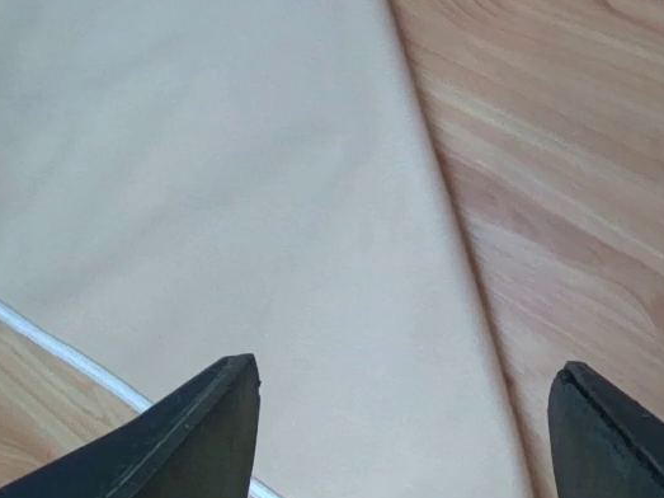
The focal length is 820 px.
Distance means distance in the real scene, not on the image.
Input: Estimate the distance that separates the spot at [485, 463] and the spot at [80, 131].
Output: 0.260 m
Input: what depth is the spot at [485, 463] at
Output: 0.320 m
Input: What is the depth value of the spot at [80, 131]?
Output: 0.427 m
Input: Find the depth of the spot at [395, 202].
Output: 0.347 m
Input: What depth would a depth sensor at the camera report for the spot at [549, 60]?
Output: 0.323 m
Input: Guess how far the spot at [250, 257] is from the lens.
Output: 0.376 m
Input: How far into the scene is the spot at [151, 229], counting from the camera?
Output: 0.403 m
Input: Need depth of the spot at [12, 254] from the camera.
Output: 0.442 m
